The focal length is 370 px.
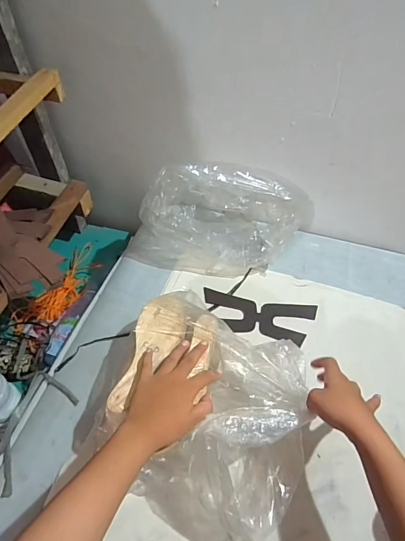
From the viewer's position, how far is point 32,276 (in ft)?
2.278

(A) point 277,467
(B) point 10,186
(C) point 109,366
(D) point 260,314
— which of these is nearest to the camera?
(A) point 277,467

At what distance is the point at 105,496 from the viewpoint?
37.2 cm

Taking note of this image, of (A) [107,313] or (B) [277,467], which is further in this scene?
(A) [107,313]

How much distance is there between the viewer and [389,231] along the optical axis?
769 millimetres

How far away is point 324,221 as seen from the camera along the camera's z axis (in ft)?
2.642

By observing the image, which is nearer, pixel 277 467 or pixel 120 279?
pixel 277 467

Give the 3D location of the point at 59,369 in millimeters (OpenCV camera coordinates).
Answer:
(-247, 171, 644)

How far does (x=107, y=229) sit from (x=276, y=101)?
0.583 meters

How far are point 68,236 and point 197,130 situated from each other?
0.502 m

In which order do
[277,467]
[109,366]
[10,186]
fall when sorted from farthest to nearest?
[10,186]
[109,366]
[277,467]

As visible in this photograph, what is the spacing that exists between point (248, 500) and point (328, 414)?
17.4 cm

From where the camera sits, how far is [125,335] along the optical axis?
26.71 inches

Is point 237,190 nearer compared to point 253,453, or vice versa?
point 253,453

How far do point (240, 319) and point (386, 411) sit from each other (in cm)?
28.2

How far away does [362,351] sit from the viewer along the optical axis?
662 mm

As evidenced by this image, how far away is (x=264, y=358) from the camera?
1.788ft

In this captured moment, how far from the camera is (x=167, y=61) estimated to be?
64.0 cm

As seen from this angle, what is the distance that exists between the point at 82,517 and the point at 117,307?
0.406 metres

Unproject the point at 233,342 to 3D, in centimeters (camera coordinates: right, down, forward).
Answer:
(4.6, 10.6, 54.9)

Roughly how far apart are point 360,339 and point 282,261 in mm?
216

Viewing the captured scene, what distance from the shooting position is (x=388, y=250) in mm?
794

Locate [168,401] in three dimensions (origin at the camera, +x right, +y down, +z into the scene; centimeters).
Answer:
(-4.1, 16.1, 45.8)
